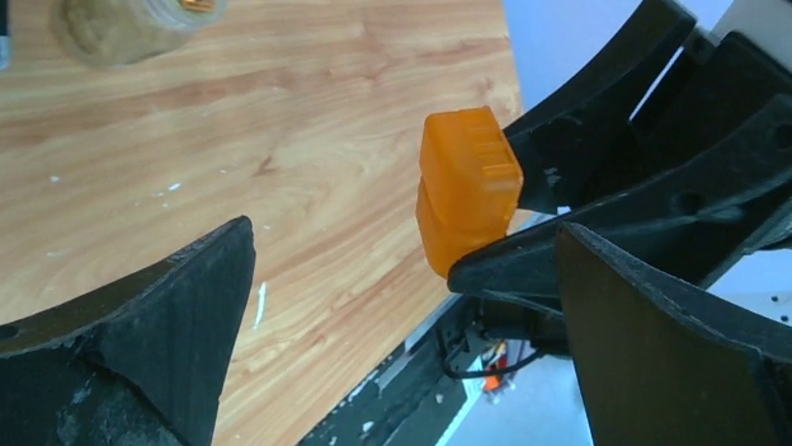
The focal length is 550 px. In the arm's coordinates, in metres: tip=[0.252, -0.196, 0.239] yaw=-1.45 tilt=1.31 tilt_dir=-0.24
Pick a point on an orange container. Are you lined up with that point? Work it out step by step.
Orange container: at (471, 172)
Going straight down, the gripper lands at: (48, 258)
Error right in the image ≈ 0.028 m
Error up in the image ≈ 0.021 m
Image right, in the arm's axes = (cos(yaw), sin(yaw)) = (cos(-1.45), sin(-1.45)) = (0.121, -0.993)
Image up, in the arm's axes = (-sin(yaw), cos(yaw)) = (0.993, 0.121)
Move = error right × image right + error up × image up = 0.028 × (0.121, -0.993) + 0.021 × (0.993, 0.121) = (0.024, -0.025) m
Target = tip + move = (0.252, -0.196) + (0.024, -0.025) = (0.276, -0.221) m
Length of the move = √(0.024² + (-0.025)²) = 0.035 m
Lined up (within 0.02 m)? 0.035 ≥ 0.02, so no
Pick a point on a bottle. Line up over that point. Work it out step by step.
Bottle: at (135, 13)
Going straight down, the gripper lands at: (48, 258)
Error right in the image ≈ -0.007 m (measured in the arm's xy plane; from this camera angle, the point appears right of the landing spot)
Error up in the image ≈ 0.113 m
Image right, in the arm's axes = (cos(yaw), sin(yaw)) = (cos(-1.45), sin(-1.45)) = (0.121, -0.993)
Image up, in the arm's axes = (-sin(yaw), cos(yaw)) = (0.993, 0.121)
Move = error right × image right + error up × image up = -0.007 × (0.121, -0.993) + 0.113 × (0.993, 0.121) = (0.111, 0.021) m
Target = tip + move = (0.252, -0.196) + (0.111, 0.021) = (0.363, -0.175) m
Length of the move = √(0.111² + 0.021²) = 0.113 m
Lined up before the move (within 0.02 m)? 0.113 ≥ 0.02, so no
